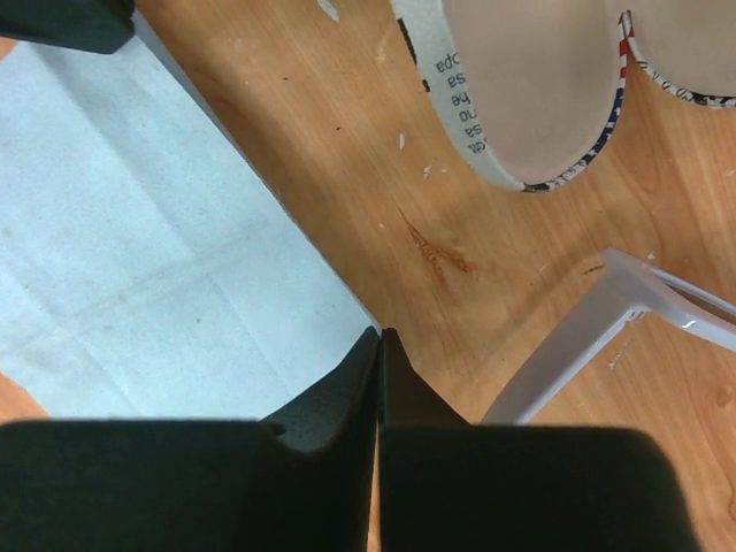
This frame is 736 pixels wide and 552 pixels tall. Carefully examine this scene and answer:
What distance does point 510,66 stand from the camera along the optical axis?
11.9 centimetres

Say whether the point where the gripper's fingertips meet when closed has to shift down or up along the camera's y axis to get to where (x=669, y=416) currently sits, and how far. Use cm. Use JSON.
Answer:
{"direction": "down", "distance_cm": 3.1}

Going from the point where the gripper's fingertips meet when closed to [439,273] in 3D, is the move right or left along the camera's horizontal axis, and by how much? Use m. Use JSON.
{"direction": "right", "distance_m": 0.018}

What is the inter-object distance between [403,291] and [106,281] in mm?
93

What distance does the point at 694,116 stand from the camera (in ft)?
0.41

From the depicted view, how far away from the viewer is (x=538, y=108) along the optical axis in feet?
0.37

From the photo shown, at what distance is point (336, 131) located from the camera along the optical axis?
0.444 ft

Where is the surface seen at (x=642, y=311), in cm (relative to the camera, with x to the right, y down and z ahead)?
(6.5, 0.8, 11.2)

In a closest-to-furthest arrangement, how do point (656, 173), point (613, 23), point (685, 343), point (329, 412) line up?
point (329, 412) → point (613, 23) → point (656, 173) → point (685, 343)

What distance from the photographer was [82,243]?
0.509 ft

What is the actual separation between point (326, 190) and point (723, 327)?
105 millimetres

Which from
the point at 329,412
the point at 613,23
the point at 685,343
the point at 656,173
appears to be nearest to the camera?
the point at 329,412

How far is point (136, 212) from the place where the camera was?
0.491ft

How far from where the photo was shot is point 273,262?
0.15m

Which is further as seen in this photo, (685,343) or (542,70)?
(685,343)

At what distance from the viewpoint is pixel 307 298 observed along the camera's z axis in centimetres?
15.8

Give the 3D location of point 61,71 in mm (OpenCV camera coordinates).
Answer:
(-80, -54, 134)

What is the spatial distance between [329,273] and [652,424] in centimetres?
12.7

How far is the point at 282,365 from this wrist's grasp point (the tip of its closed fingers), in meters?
0.04

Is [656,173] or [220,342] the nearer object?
[656,173]

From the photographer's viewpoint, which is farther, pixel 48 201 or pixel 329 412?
pixel 48 201

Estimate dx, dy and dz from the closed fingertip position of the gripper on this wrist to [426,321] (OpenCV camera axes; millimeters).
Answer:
(15, -4, 9)

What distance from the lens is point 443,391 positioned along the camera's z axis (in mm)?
170

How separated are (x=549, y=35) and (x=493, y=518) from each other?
124 millimetres

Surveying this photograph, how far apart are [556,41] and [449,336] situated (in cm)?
9.0

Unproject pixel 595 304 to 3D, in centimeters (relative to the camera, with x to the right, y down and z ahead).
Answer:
(6.0, 0.7, 12.6)

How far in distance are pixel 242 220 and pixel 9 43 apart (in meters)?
0.07
